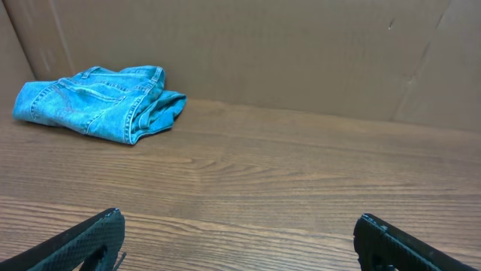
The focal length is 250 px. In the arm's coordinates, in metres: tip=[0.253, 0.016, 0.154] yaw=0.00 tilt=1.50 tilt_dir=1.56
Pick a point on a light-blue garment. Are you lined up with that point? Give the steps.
Light-blue garment: pixel (114, 105)
Where the gripper would land if it went straight down: below the image
Offset right in the image: about -0.217 m
Offset up in the image: about 0.344 m
Image right, in the arm's axes = (cos(yaw), sin(yaw)) = (cos(0.00), sin(0.00)) = (1.000, 0.000)
Image up, in the arm's axes = (-sin(yaw), cos(yaw)) = (0.000, 1.000)
Move = offset right * image right + offset up * image up = -0.217 * (1.000, 0.000) + 0.344 * (0.000, 1.000) = (-0.217, 0.344) m
Goal = tip + move = (0.253, 0.016) + (-0.217, 0.344) = (0.036, 0.360) m
Distance to move = sqrt((-0.217)^2 + 0.344^2) = 0.407 m
Lined up (within 0.02 m)? 0.407 >= 0.02, so no
